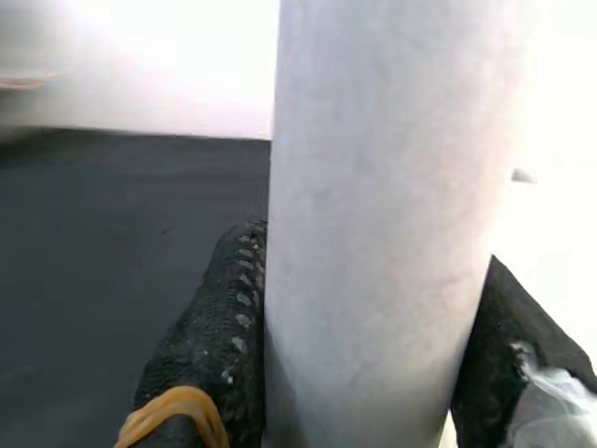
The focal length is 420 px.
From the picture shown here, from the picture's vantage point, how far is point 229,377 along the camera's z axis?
0.183ft

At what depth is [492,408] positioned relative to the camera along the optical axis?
0.060m

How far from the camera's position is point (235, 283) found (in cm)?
6.7

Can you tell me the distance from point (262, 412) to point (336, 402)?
0.043 ft

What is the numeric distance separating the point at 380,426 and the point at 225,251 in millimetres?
38

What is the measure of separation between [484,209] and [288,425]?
1.76 inches

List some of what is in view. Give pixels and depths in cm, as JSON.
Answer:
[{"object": "leg", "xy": [388, 207], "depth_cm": 5.2}]

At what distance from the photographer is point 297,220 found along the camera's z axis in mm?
56

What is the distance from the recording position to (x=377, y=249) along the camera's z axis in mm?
53

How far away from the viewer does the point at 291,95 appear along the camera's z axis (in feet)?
0.183

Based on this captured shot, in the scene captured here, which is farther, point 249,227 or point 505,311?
point 249,227

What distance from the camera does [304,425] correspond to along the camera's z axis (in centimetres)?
6.5

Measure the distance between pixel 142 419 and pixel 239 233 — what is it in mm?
35

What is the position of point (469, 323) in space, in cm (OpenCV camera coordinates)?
(2.6, 1.5, 6.2)

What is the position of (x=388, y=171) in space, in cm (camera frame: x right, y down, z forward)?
(1.1, -0.7, 5.1)

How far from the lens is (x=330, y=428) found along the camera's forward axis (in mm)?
63

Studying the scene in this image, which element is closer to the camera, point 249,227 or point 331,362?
point 331,362
